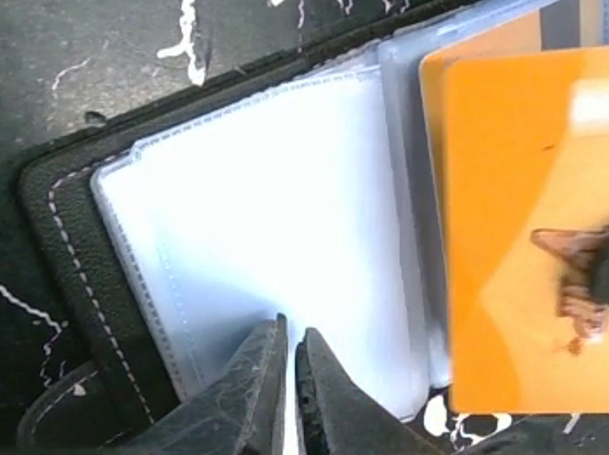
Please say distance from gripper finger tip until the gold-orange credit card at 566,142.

6.9 centimeters.

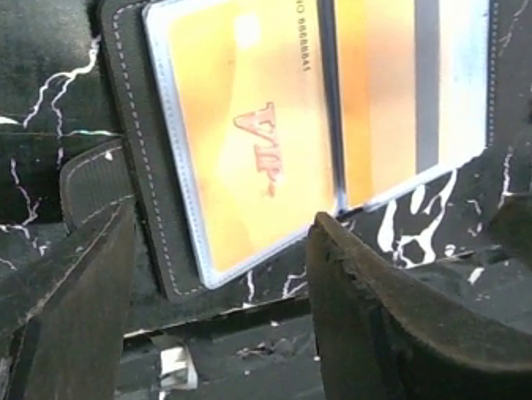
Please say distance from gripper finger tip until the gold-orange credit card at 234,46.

5.8 centimeters.

